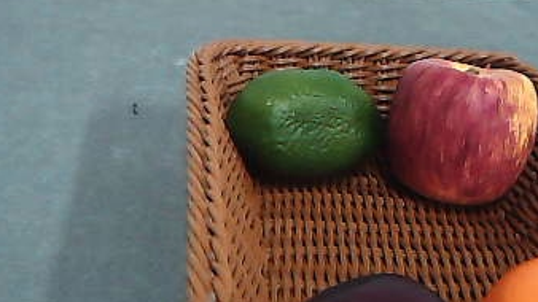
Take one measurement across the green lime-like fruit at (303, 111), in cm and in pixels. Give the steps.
Physical span ≈ 5.8 cm
Opposite edges: (303, 69), (303, 181)
Apparent span = 181 - 69 = 112 px
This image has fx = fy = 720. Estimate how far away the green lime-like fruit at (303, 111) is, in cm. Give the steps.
Depth = focal length × physical span / apparent span = 720 × 5.8 / 112 = 37.3 cm
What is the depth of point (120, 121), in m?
0.461
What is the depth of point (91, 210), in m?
0.374
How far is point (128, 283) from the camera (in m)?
0.327
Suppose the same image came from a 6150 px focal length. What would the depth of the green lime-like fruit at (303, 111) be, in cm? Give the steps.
Depth = focal length × physical span / apparent span = 6150 × 5.8 / 112 = 318.5 cm
